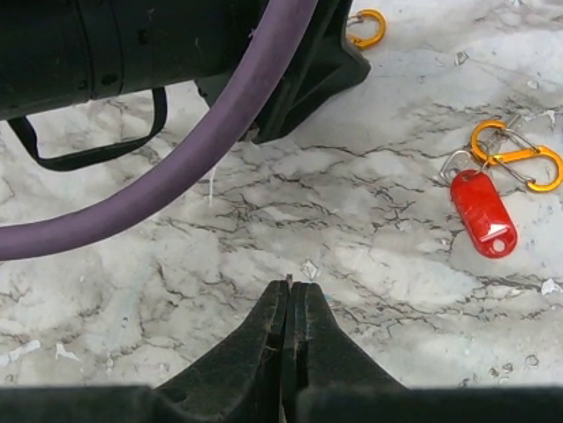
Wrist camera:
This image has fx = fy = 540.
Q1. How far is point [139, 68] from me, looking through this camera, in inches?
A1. 7.8in

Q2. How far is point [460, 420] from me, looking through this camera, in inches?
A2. 1.2in

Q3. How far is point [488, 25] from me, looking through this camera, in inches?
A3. 11.6in

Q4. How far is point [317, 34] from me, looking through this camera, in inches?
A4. 8.2in

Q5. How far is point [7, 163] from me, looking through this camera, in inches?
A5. 14.5in

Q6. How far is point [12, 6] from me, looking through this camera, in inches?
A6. 6.6in

